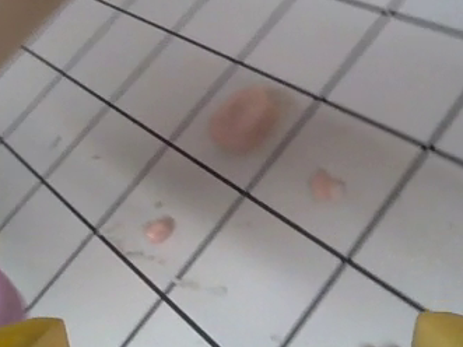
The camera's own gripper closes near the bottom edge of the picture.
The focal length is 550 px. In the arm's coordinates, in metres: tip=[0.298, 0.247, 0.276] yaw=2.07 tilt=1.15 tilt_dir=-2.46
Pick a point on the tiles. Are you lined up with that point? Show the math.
Tiles: at (453, 121)
Spot straight below the gripper: below the image
Error right in the image ≈ 0.062 m
Error up in the image ≈ 0.221 m
Image right, in the arm's axes = (cos(yaw), sin(yaw)) = (cos(2.07), sin(2.07)) = (-0.479, 0.878)
Image up, in the arm's axes = (-sin(yaw), cos(yaw)) = (-0.878, -0.479)
Move = error right * image right + error up * image up = 0.062 * (-0.479, 0.878) + 0.221 * (-0.878, -0.479) = (-0.224, -0.051) m
New position = tip + move = (0.298, 0.247) + (-0.224, -0.051) = (0.074, 0.196) m
Distance to move = sqrt((-0.224)^2 + (-0.051)^2) = 0.230 m
Lined up (within 0.02 m)? 0.230 >= 0.02, so no
